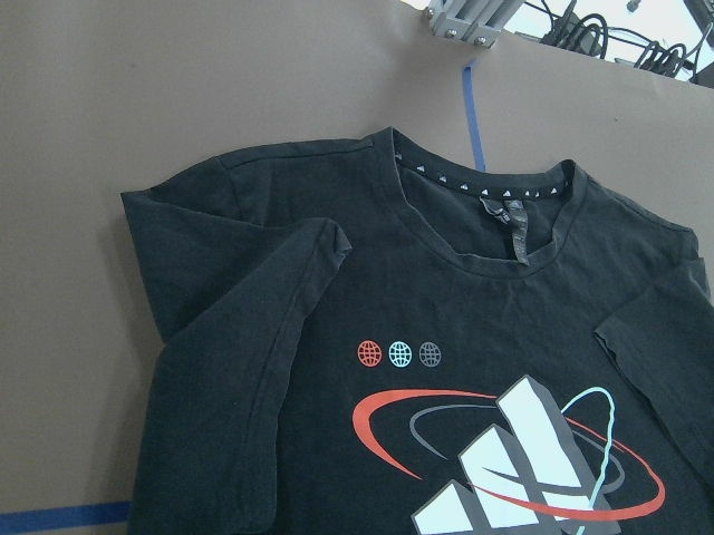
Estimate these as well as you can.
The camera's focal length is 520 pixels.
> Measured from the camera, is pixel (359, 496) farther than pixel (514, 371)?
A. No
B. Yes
A.
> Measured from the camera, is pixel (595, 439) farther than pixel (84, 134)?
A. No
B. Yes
B.
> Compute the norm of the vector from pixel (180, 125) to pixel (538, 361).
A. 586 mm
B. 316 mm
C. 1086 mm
B.
